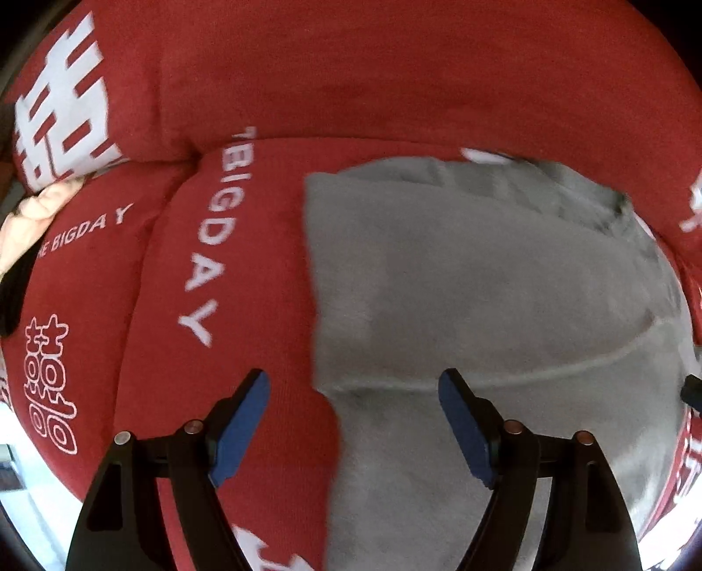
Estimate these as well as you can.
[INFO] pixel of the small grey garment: x=482, y=298
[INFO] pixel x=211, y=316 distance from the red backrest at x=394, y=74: 8.2 inches.
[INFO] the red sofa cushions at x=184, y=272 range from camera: 7.4 inches.
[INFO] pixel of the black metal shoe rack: Can't see any black metal shoe rack.
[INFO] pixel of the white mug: No white mug visible.
